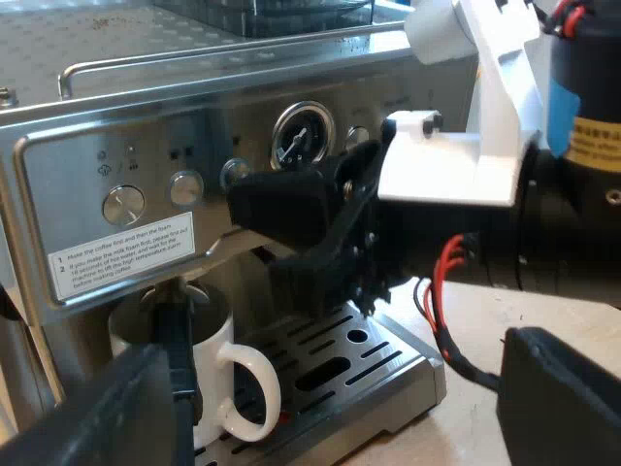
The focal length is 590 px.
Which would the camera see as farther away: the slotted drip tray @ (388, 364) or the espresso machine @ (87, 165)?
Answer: the slotted drip tray
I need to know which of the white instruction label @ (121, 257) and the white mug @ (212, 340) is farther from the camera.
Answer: the white mug
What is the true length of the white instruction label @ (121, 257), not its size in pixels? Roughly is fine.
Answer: 0.07 meters
